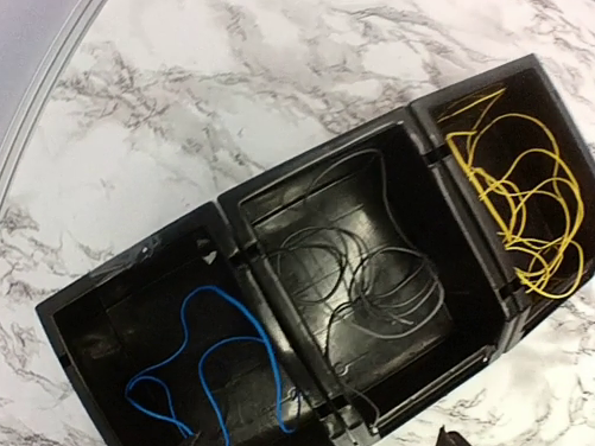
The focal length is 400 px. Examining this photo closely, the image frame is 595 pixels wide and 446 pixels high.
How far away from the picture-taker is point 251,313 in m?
0.205

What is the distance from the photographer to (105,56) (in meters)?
0.295

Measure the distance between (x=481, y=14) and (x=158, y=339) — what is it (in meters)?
0.405

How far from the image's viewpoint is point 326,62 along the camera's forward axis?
30.7 centimetres

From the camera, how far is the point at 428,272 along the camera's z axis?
282 mm

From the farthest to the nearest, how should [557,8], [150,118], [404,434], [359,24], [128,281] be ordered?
[557,8]
[359,24]
[150,118]
[404,434]
[128,281]

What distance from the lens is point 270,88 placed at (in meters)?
0.300

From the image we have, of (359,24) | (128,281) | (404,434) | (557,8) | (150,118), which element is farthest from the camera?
(557,8)

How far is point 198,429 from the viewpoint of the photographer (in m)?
0.252

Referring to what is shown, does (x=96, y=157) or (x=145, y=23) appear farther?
(x=145, y=23)

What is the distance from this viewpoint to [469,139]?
29.5 cm

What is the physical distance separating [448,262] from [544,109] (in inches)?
5.28

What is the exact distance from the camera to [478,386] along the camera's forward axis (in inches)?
10.83

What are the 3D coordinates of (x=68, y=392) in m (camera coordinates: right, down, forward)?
(-0.176, 0.125, 0.252)

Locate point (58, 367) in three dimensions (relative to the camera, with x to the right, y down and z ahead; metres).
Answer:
(-0.183, 0.106, 0.255)

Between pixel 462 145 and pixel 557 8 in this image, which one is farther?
pixel 557 8

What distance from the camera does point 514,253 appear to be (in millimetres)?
282

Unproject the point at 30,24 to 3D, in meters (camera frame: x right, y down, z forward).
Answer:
(-0.254, -0.191, 0.292)

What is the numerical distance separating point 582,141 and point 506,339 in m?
0.150

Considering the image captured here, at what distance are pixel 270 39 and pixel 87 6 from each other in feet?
0.611

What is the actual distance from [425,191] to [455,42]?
0.603ft

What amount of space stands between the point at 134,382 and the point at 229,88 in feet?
0.741

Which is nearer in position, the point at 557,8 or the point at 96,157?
the point at 96,157
